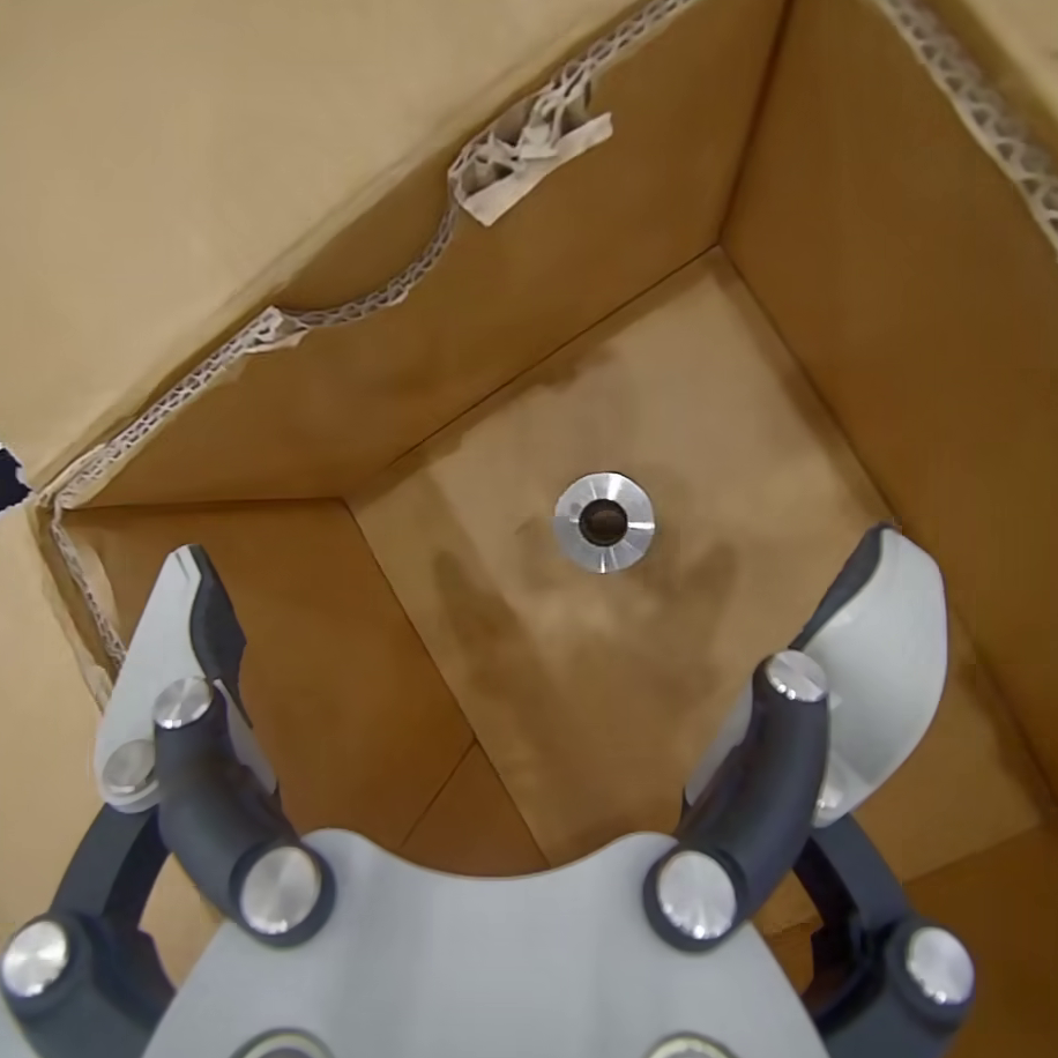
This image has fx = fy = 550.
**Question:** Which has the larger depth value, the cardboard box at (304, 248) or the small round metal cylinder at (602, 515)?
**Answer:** The small round metal cylinder.

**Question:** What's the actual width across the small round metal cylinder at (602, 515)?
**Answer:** 37 millimeters.

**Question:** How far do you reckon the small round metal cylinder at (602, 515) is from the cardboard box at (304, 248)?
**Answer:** 136 millimeters.

